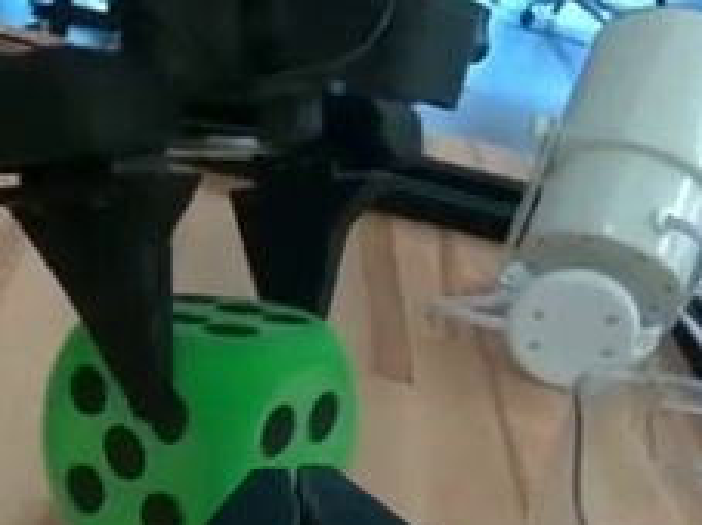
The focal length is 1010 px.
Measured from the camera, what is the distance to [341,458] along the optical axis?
1.123ft

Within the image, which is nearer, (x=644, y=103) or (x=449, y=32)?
(x=449, y=32)

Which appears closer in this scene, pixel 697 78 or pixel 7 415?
pixel 7 415

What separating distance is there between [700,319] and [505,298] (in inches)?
5.54

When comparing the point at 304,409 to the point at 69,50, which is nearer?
the point at 69,50

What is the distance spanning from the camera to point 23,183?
264 mm

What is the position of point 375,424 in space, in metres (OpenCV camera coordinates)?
(0.011, 0.080, 0.498)

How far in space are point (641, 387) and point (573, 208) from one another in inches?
4.69

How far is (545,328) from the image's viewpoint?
0.567m

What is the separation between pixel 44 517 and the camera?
37.7cm

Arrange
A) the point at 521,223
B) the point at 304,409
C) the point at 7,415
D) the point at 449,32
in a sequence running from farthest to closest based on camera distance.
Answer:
1. the point at 521,223
2. the point at 7,415
3. the point at 304,409
4. the point at 449,32

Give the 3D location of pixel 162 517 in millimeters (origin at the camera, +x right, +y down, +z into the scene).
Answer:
(-57, 77, 296)

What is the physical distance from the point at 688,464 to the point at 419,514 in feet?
0.579

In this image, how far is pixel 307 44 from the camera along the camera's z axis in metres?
0.291

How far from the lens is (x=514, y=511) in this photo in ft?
1.551

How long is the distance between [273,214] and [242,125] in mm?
64

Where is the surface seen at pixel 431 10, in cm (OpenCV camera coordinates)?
(2.0, -6.6, 28.1)

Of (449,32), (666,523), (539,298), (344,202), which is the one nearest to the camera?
(449,32)

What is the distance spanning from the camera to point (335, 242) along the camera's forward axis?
0.361 metres

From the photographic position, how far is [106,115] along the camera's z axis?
0.239 m

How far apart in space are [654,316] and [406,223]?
0.197m

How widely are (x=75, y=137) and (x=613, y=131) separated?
404 millimetres

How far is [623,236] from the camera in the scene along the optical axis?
55.4cm
